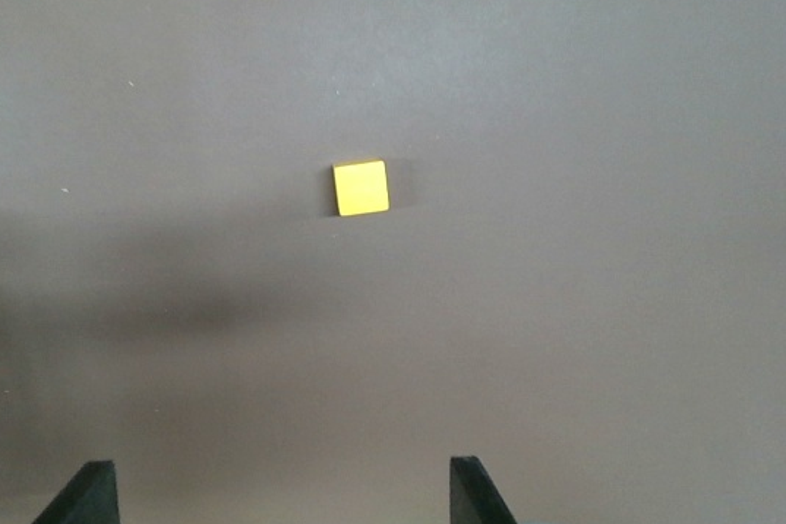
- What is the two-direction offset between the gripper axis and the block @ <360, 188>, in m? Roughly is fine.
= right by 0.06, then up by 0.09
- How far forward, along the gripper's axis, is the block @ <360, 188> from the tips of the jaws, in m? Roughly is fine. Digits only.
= 0.43
